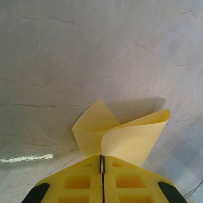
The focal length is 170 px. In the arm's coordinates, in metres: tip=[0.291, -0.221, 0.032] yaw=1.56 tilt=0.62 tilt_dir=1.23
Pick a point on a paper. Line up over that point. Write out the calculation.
Paper: at (121, 135)
Where the gripper would land: (94, 154)
Gap right in the picture ≈ 0.018 m
Gap up in the picture ≈ 0.007 m
Picture right, in the arm's axes = (cos(yaw), sin(yaw)) = (cos(1.56), sin(1.56)) = (0.011, 1.000)
Picture up, in the arm's axes = (-sin(yaw), cos(yaw)) = (-1.000, 0.011)
Move = gap right · picture right + gap up · picture up = 0.018 · (0.011, 1.000) + 0.007 · (-1.000, 0.011) = (-0.007, 0.018) m
Target = tip + move = (0.291, -0.221) + (-0.007, 0.018) = (0.284, -0.203) m
Length of the move = √((-0.007)² + 0.018²) = 0.019 m
Lined up before the move (within 0.02 m)? 0.019 < 0.02, so yes
